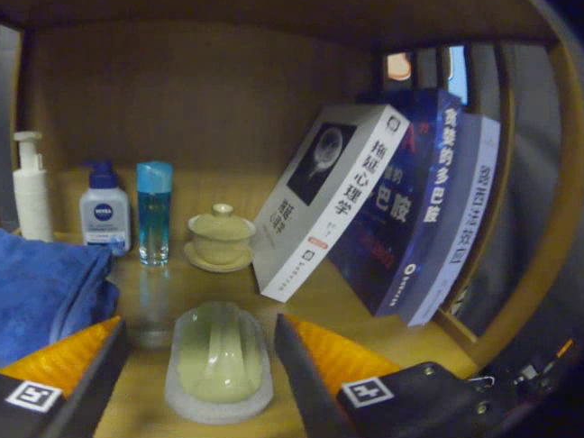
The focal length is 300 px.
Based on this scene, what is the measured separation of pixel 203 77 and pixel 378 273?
13.47 inches

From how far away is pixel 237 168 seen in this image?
0.393 m

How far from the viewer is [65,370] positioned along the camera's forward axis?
0.069 meters

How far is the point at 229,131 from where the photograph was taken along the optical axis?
0.369 meters

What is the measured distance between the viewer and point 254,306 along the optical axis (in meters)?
0.288

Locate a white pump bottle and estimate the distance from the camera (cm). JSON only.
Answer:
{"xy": [33, 191], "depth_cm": 23.3}

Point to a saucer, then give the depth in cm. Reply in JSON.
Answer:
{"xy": [228, 268], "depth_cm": 32.5}

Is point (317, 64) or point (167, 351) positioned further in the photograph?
point (317, 64)

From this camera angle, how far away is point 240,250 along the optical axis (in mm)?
329

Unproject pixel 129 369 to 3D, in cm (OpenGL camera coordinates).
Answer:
(-11.1, -13.4, -17.0)

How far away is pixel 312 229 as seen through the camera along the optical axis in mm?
278

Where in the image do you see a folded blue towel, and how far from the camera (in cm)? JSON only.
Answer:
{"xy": [9, 294], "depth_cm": 12.9}

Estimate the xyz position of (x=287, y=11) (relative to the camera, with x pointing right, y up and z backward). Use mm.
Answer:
(20, 283, -274)

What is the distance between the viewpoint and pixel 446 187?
252 mm

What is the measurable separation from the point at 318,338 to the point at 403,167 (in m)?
0.221

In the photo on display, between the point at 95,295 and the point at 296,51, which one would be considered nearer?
the point at 95,295

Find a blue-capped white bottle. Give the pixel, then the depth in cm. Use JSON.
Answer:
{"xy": [104, 212], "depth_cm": 28.3}

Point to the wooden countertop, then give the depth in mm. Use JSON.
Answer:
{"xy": [139, 415], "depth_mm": 134}

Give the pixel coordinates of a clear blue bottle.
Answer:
(152,212)

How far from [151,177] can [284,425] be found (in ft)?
0.925

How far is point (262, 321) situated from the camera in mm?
269

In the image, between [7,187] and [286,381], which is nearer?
[286,381]

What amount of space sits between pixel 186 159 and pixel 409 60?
0.364m
